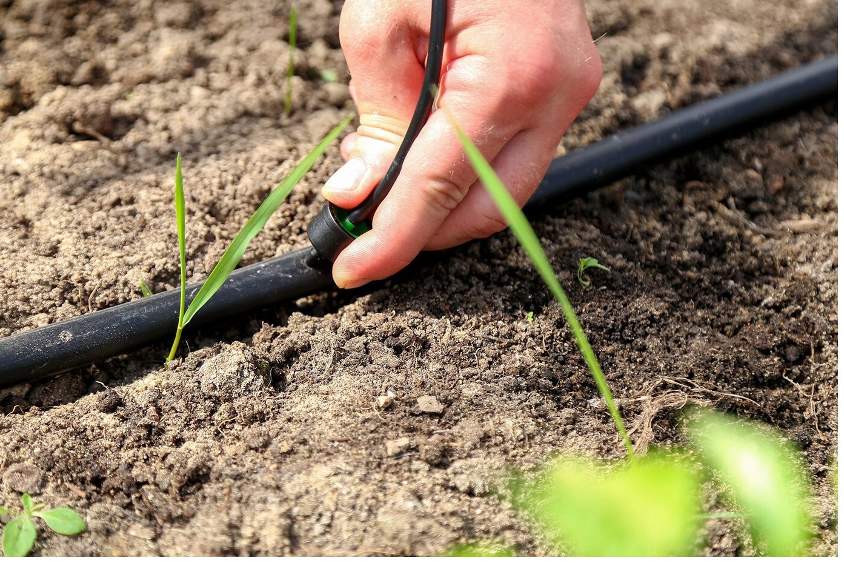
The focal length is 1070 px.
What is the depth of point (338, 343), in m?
0.399
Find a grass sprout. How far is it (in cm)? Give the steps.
Pixel: (540, 268)
Edge pixels: (445, 110), (633, 456)
Apparent span = √((633 - 445)² + (456 - 110)²) = 394 px
Actual span ≈ 10.9 cm
Depth = focal length · actual span / apparent span = 1070 · 10.9 / 394 = 29.6 cm
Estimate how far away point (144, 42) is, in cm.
53.9
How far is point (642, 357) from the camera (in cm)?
40.1
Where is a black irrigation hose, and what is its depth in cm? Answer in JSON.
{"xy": [275, 271], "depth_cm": 41.1}
